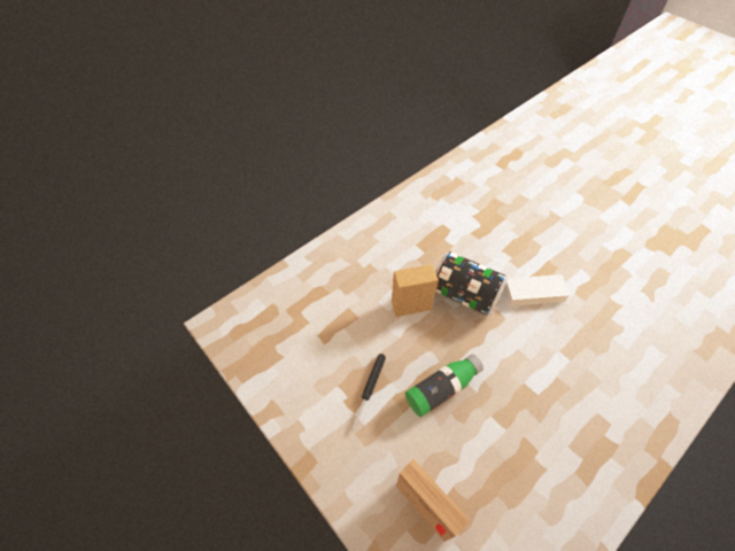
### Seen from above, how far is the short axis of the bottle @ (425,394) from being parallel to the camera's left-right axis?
57°.

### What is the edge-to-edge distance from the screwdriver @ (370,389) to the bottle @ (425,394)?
5 centimetres.

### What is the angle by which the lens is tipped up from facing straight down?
34°.

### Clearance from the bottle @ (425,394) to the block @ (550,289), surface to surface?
13 centimetres.

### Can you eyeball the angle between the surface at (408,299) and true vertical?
0°.

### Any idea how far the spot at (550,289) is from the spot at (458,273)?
17 centimetres.

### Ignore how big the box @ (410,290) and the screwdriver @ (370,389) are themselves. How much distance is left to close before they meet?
8 centimetres.

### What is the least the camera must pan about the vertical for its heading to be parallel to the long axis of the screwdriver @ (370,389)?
21°.

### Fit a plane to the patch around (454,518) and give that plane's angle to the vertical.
90°.

